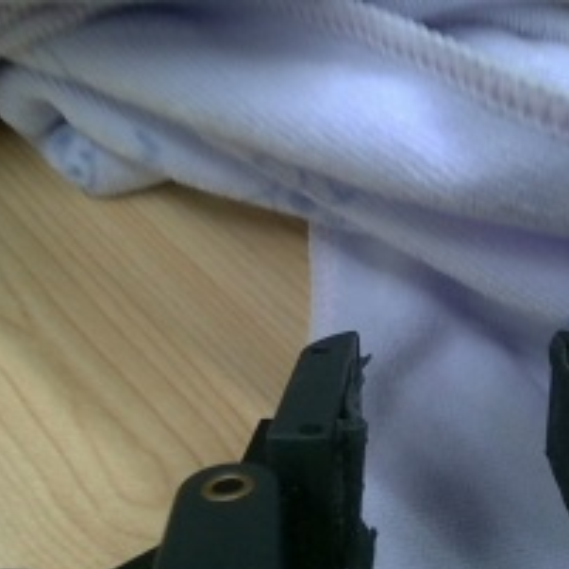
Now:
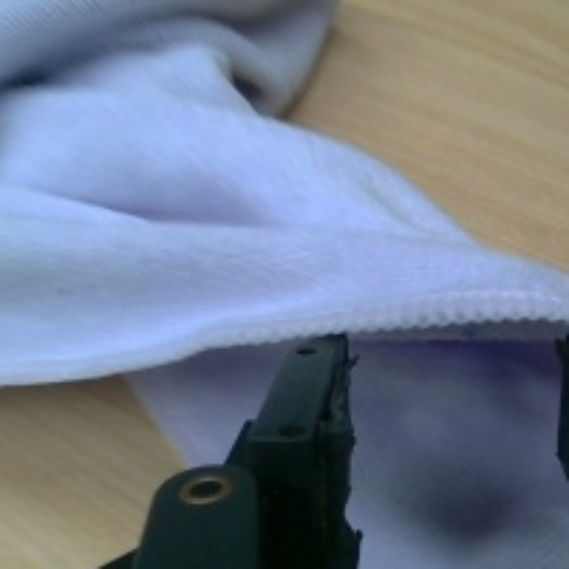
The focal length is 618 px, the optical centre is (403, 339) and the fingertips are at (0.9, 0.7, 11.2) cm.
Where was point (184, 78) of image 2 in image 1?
[555, 74]
